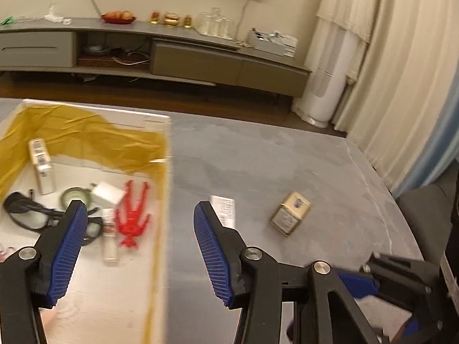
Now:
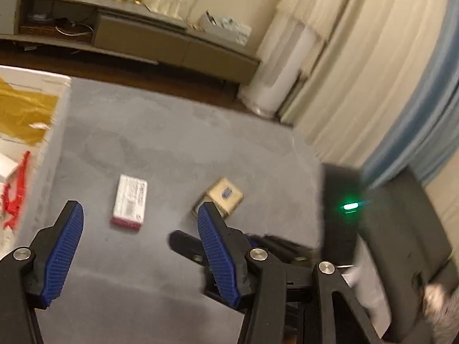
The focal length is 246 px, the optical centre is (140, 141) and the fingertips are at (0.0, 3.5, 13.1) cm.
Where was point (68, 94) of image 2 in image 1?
[170, 131]
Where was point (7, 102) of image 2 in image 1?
[111, 139]
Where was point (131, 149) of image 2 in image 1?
[214, 172]
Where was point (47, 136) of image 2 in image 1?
[171, 169]
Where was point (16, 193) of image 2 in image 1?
[126, 217]
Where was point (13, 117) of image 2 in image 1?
[114, 152]
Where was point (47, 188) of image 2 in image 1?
[171, 215]
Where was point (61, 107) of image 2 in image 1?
[169, 144]
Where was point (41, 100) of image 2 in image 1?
[142, 136]
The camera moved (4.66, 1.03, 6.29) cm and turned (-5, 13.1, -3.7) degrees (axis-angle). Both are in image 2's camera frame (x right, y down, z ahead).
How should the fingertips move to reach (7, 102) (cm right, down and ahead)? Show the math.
In image 1: (111, 139)
Lens distortion: too large to triangulate
Depth by eye ≈ 28.1 cm
Right of the camera ≈ -17.0 cm
Down from the camera ≈ -5.1 cm
Offset = (right, down, depth) − fingertips = (-17.0, -5.1, 28.1) − (0.0, 3.5, 13.1) = (-17.0, -8.6, 15.0) cm
Would the fingertips close on that exact spot? no
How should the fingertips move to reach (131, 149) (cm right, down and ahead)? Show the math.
In image 1: (214, 172)
Lens distortion: too large to triangulate
Depth by eye ≈ 39.4 cm
Right of the camera = (x − centre x) × depth ÷ focal length = (131 − 140) × 39.4 ÷ 246 = -1.4 cm
Down from the camera = (y − centre y) × depth ÷ focal length = (149 − 141) × 39.4 ÷ 246 = 1.3 cm
Offset = (right, down, depth) − fingertips = (-1.4, 1.3, 39.4) − (0.0, 3.5, 13.1) = (-1.4, -2.2, 26.3) cm
Would the fingertips close on that exact spot? no
